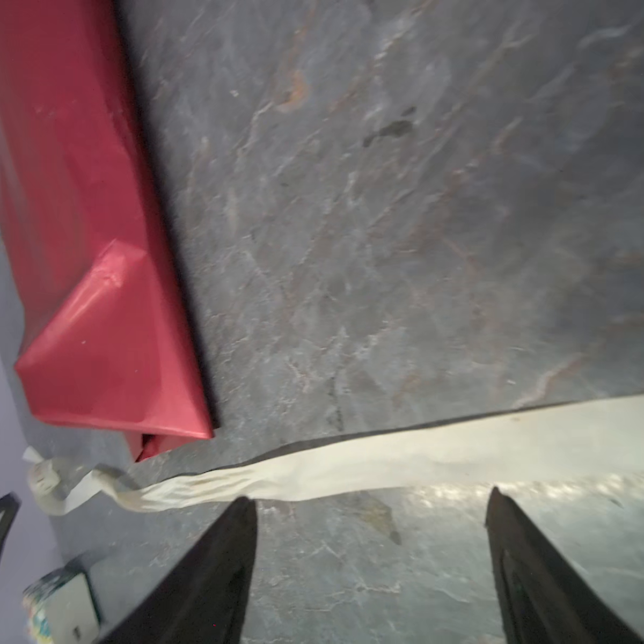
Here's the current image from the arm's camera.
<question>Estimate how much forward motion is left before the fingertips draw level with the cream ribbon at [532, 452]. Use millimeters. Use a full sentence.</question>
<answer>Ignoring sideways offset, the cream ribbon at [532, 452] is ahead of the fingertips along the tool axis by 43 millimeters.</answer>
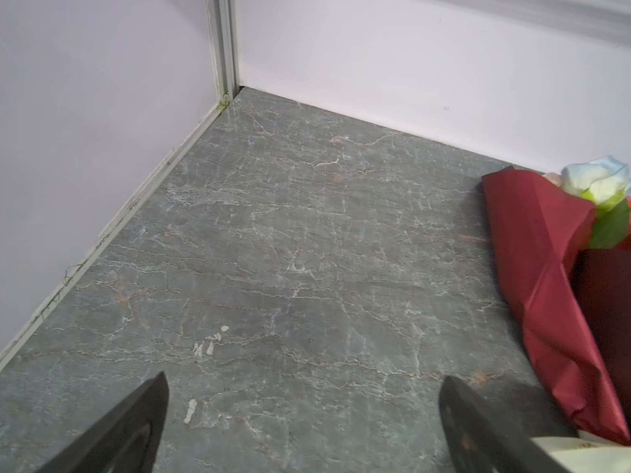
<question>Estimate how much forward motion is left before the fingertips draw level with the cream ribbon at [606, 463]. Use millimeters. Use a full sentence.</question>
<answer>Ignoring sideways offset, the cream ribbon at [606, 463] is ahead of the fingertips along the tool axis by 34 millimeters.</answer>
